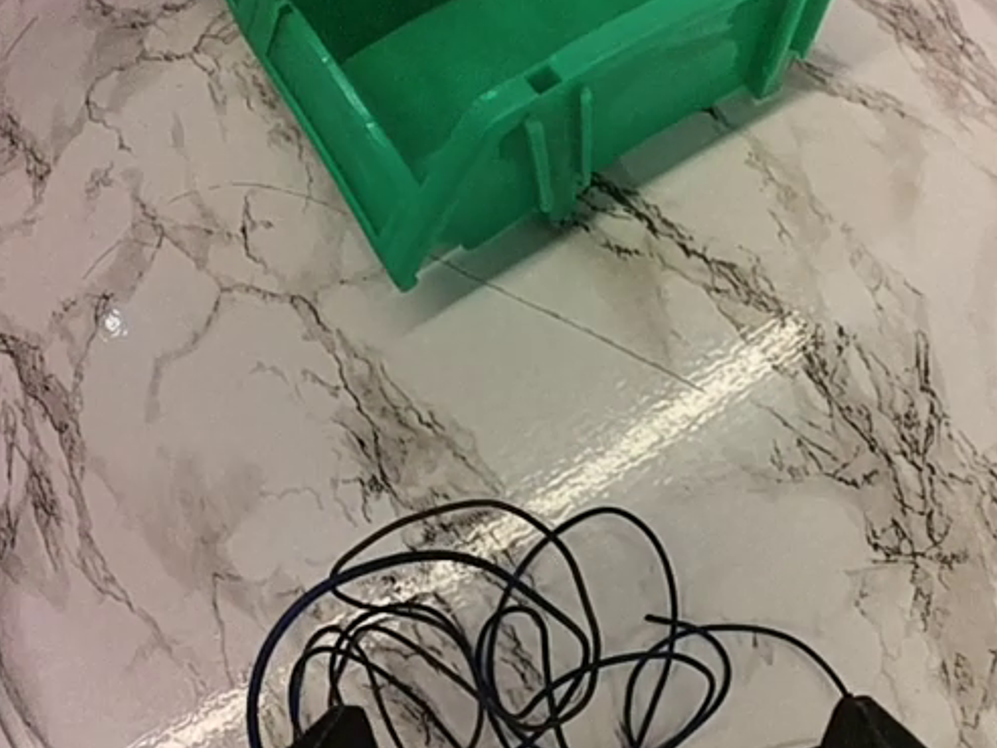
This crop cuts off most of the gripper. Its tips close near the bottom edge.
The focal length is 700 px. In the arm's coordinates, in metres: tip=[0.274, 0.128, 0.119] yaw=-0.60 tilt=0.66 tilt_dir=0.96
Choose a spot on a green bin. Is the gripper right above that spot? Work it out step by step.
Green bin: pixel (466, 63)
Where the gripper would land: (597, 641)
Error right in the image ≈ -0.047 m
Error up in the image ≈ 0.201 m
Image right, in the arm's axes = (cos(yaw), sin(yaw)) = (cos(-0.60), sin(-0.60)) = (0.825, -0.565)
Image up, in the arm's axes = (-sin(yaw), cos(yaw)) = (0.565, 0.825)
Move = error right × image right + error up × image up = -0.047 × (0.825, -0.565) + 0.201 × (0.565, 0.825) = (0.075, 0.192) m
Target = tip + move = (0.274, 0.128) + (0.075, 0.192) = (0.349, 0.320) m
Distance to move = √(0.075² + 0.192²) = 0.206 m
Lined up (within 0.02 m)? 0.206 ≥ 0.02, so no
